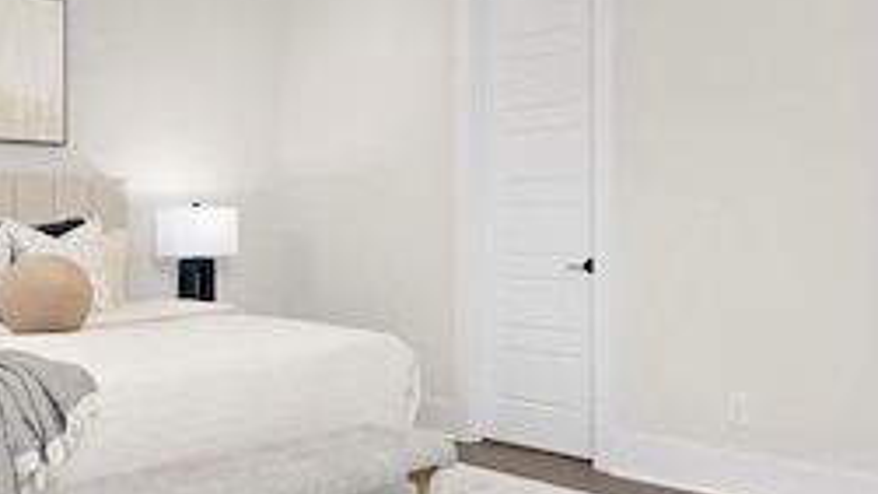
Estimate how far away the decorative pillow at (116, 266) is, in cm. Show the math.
Opposite edges: (115, 228), (119, 304)
Actual size ≈ 35.2 cm
Size in pixels = √((119 − 115)² + (304 − 228)²) = 76 px
Focal length ≈ 960 px
Distance = focal length × actual size / size in pixels = 960 × 35.2 / 76 = 444.6 cm
